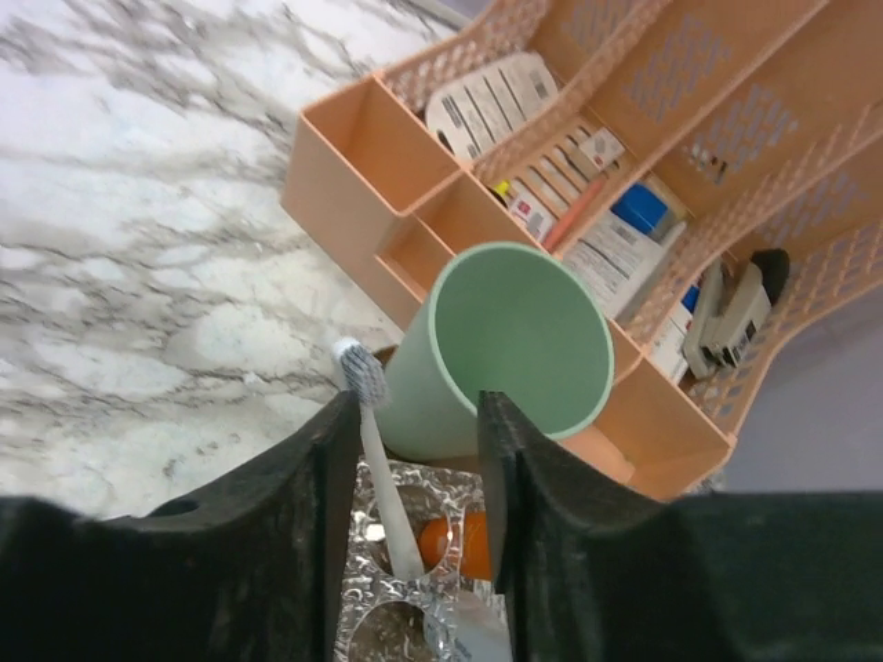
Scanning the photo from left to right, which object comes up first: the thin white plastic toothbrush located at (360, 368) or the smooth mint green plastic cup located at (507, 323)?
the thin white plastic toothbrush
Which edge should a side-to-side scan start from, right or left, if the smooth mint green plastic cup located at (507, 323) is meant to come after the thin white plastic toothbrush located at (360, 368)?
left
Cropping away the half of the image without the part of the peach latticed plastic organizer located at (742, 106), which half would be kept, left or right?
right
